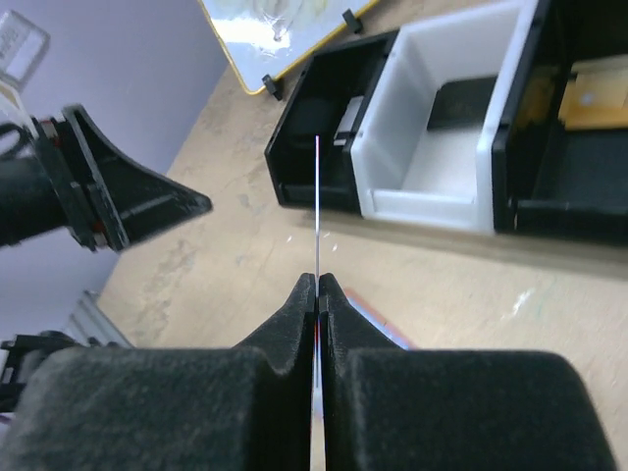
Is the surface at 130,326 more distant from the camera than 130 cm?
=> no
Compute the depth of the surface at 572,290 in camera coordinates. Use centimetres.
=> about 25.6 cm
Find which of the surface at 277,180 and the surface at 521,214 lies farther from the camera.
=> the surface at 277,180
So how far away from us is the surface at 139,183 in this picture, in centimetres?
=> about 27.9 cm
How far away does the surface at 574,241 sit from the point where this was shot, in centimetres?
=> about 26.7 cm
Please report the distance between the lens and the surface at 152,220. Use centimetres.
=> about 28.8 cm
